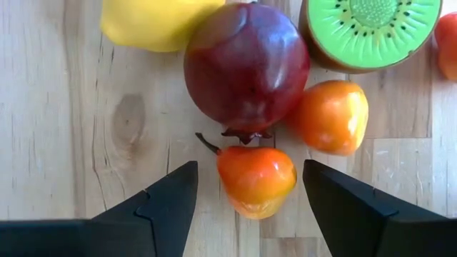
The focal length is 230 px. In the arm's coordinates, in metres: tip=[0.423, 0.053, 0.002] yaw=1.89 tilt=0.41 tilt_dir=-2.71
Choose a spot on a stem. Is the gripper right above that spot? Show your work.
Stem: pixel (208, 143)
Where the gripper would land: (255, 168)
Offset right in the picture ≈ -0.024 m
Offset up in the picture ≈ 0.011 m
Picture right, in the arm's axes = (cos(yaw), sin(yaw)) = (cos(1.89), sin(1.89)) = (-0.314, 0.949)
Picture up, in the arm's axes = (-sin(yaw), cos(yaw)) = (-0.949, -0.314)
Move = offset right × picture right + offset up × picture up = -0.024 × (-0.314, 0.949) + 0.011 × (-0.949, -0.314) = (-0.003, -0.026) m
Goal = tip + move = (0.423, 0.053) + (-0.003, -0.026) = (0.420, 0.027) m
Distance to move = √((-0.003)² + (-0.026)²) = 0.026 m
Lined up (within 0.02 m)? 0.026 ≥ 0.02, so no
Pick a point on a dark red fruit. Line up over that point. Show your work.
Dark red fruit: pixel (246, 68)
Where the gripper would land: (255, 168)
Offset right in the picture ≈ -0.005 m
Offset up in the picture ≈ 0.035 m
Picture right, in the arm's axes = (cos(yaw), sin(yaw)) = (cos(1.89), sin(1.89)) = (-0.314, 0.949)
Picture up, in the arm's axes = (-sin(yaw), cos(yaw)) = (-0.949, -0.314)
Move = offset right × picture right + offset up × picture up = -0.005 × (-0.314, 0.949) + 0.035 × (-0.949, -0.314) = (-0.032, -0.016) m
Goal = tip + move = (0.423, 0.053) + (-0.032, -0.016) = (0.391, 0.037) m
Distance to move = √((-0.032)² + (-0.016)²) = 0.036 m
Lined up before the move (within 0.02 m)? 0.036 ≥ 0.02, so no
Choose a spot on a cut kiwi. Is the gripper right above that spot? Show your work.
Cut kiwi: pixel (371, 32)
Where the gripper would land: (255, 168)
Offset right in the picture ≈ 0.041 m
Offset up in the picture ≈ 0.053 m
Picture right, in the arm's axes = (cos(yaw), sin(yaw)) = (cos(1.89), sin(1.89)) = (-0.314, 0.949)
Picture up, in the arm's axes = (-sin(yaw), cos(yaw)) = (-0.949, -0.314)
Move = offset right × picture right + offset up × picture up = 0.041 × (-0.314, 0.949) + 0.053 × (-0.949, -0.314) = (-0.063, 0.022) m
Goal = tip + move = (0.423, 0.053) + (-0.063, 0.022) = (0.360, 0.075) m
Distance to move = √((-0.063)² + 0.022²) = 0.067 m
Lined up (within 0.02 m)? 0.067 ≥ 0.02, so no
